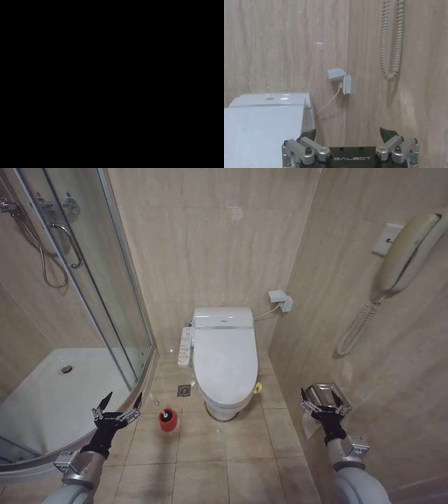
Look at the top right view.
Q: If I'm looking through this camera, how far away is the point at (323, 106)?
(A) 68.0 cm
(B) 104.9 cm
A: B
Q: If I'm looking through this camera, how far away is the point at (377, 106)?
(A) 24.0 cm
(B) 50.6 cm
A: B
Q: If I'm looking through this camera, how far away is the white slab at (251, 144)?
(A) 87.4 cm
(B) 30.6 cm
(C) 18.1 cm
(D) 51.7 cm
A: D
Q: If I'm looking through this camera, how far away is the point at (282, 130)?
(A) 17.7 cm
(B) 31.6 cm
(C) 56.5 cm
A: C
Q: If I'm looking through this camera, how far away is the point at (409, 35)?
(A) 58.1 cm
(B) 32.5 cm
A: B
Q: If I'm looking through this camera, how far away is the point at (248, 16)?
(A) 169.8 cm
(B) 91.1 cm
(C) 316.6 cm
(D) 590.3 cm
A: B
